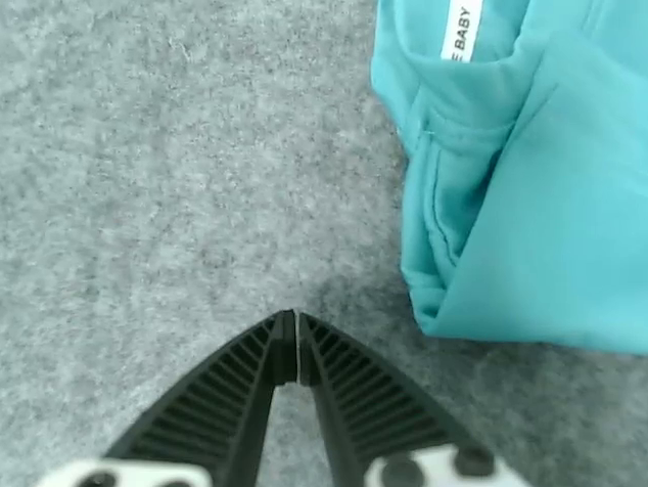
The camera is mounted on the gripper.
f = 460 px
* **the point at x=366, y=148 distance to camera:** 15.5 cm.
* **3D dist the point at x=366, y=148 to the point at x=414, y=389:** 8.5 cm.
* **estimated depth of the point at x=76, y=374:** 14.9 cm.
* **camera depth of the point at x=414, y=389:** 9.7 cm.
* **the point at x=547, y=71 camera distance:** 13.9 cm.
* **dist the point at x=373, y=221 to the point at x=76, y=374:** 10.8 cm.
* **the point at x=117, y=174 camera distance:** 15.4 cm.
